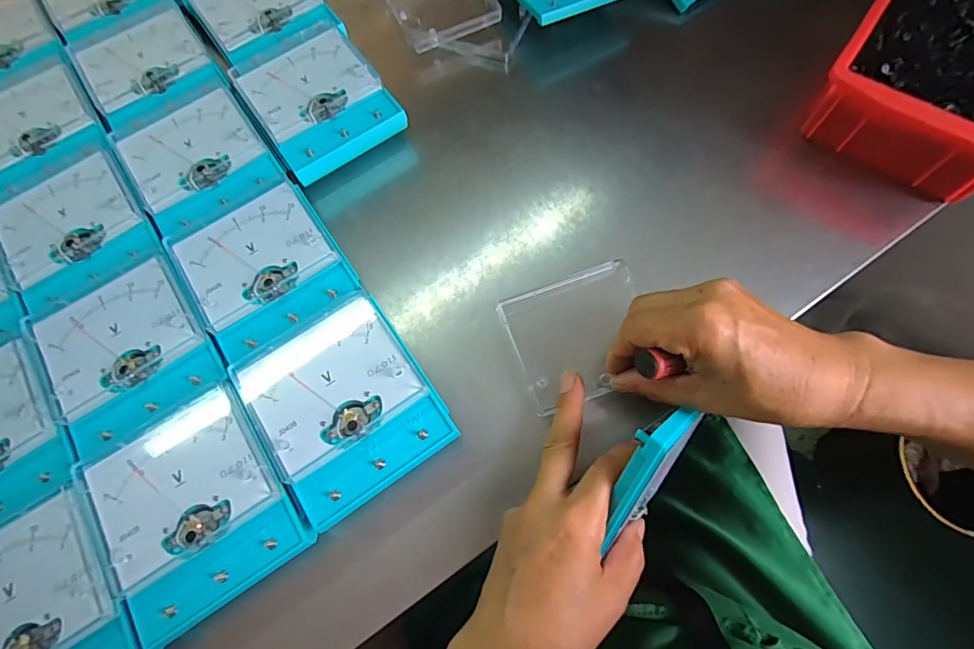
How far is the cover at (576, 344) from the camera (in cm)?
32.8
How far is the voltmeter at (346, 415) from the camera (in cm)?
30.9
